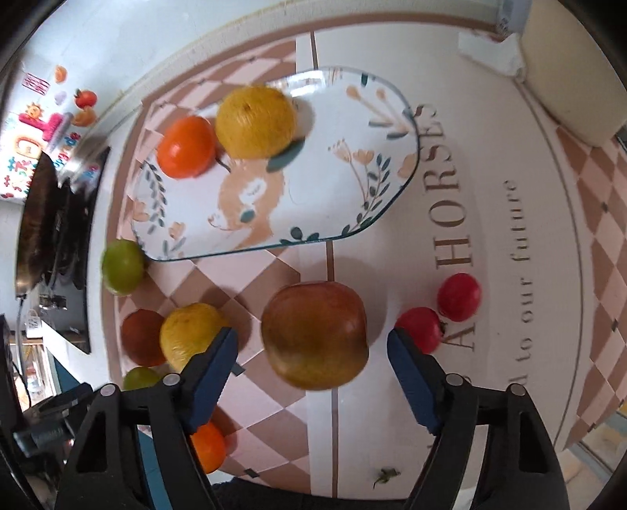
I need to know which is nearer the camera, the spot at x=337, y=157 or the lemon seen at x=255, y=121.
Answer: the lemon seen at x=255, y=121
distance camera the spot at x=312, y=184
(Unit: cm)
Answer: ~17.1 centimeters
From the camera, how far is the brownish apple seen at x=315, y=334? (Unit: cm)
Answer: ~10.8 centimeters
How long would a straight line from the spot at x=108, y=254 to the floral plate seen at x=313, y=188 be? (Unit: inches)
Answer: ~8.6 inches
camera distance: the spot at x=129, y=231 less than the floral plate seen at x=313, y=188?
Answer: no
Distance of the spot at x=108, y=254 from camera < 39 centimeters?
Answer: yes
